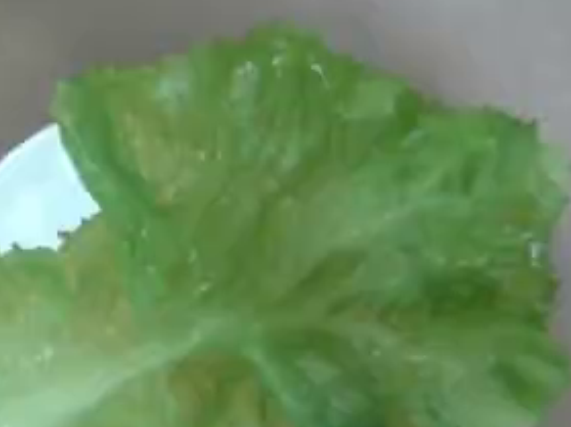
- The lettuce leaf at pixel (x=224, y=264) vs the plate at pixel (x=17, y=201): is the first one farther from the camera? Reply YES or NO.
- NO.
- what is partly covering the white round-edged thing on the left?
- the green lettuce is partly covering it.
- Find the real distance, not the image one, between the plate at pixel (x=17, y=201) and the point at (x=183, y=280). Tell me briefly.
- That's roughly 17.1 centimetres.
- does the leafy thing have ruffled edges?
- yes, its edges look ruffled.
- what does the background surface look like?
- a plain, blurry grayish surface
